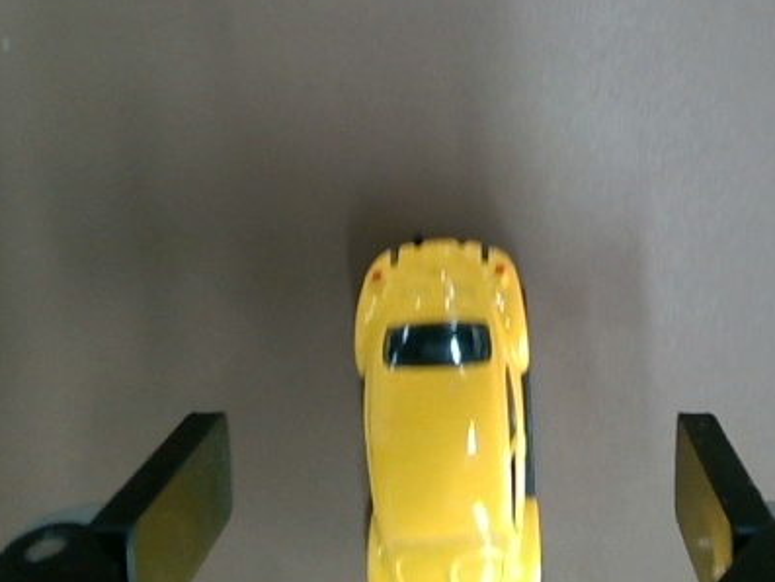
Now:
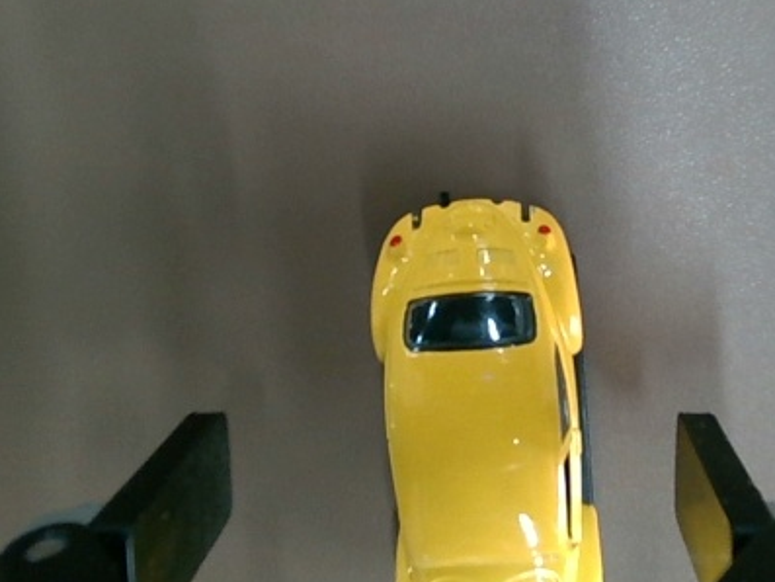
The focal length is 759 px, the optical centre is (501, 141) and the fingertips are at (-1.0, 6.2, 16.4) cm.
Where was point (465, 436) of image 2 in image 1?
[431, 439]
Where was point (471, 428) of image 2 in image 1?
[436, 433]
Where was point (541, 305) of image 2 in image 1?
[496, 333]
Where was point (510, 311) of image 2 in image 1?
[470, 338]
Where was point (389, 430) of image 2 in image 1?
[367, 433]
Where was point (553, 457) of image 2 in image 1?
[502, 458]
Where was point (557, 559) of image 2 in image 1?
[503, 540]
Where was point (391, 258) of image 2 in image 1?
[372, 291]
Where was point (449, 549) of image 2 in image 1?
[415, 532]
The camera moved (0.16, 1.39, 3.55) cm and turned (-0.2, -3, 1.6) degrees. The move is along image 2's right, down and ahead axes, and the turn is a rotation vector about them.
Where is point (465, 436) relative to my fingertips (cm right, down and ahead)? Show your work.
Same point in image 1: (431, 439)
Lens distortion: small
Without the rotation = (431, 439) rotated by (0.2, 3, -1.6) degrees = (479, 436)
Parallax in x = 479 − 465 = 14 px
Pixels from centre = 479 − 501 = -22 px
Depth = (focal length × move right − pixels from centre × move ahead) ÷ parallax = (759 × 0.16 − (-22) × 3.55) ÷ 14 = (121.44 − (-78.1)) ÷ 14 = 199.54 ÷ 14 = 14.3 cm
Right of the camera = (x − centre x) × depth ÷ focal length = (465 − 501) × 14.3 ÷ 759 = -0.7 cm
Down from the camera = (y − centre y) × depth ÷ focal length = (436 − 141) × 14.3 ÷ 759 = 5.6 cm
From the fingertips = (right, down, depth) − fingertips = (-0.7, 5.6, 14.3) − (-1.0, 6.2, 16.4) = (0.3, -0.6, -2.1) cm
Would the fingertips close on that exact spot? yes
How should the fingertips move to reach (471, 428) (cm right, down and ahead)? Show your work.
Same point in image 1: (436, 433)
Lens distortion: small, but the shift is too small to rely on once the turn is undone
Depth ≈ 15.2 cm
Right of the camera = (x − centre x) × depth ÷ focal length = (471 − 501) × 15.2 ÷ 759 = -0.6 cm
Down from the camera = (y − centre y) × depth ÷ focal length = (428 − 141) × 15.2 ÷ 759 = 5.7 cm
From the fingertips = (right, down, depth) − fingertips = (-0.6, 5.7, 15.2) − (-1.0, 6.2, 16.4) = (0.4, -0.5, -1.2) cm
Would the fingertips close on that exact spot? yes
